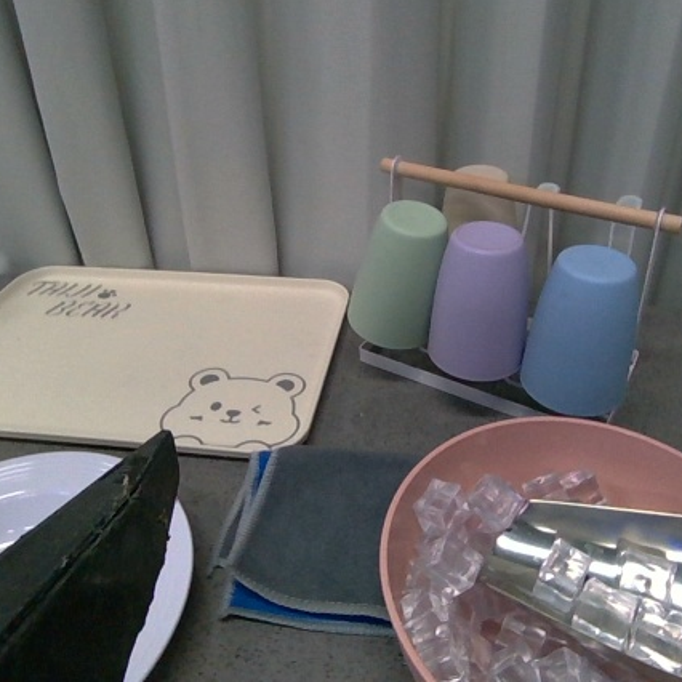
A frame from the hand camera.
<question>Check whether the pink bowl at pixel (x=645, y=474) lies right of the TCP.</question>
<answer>Yep.</answer>
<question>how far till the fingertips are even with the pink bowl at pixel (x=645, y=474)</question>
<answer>About 0.196m, forward only.</answer>
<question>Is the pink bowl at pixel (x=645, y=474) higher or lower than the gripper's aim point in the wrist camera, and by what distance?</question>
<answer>Approximately 0.201m down.</answer>
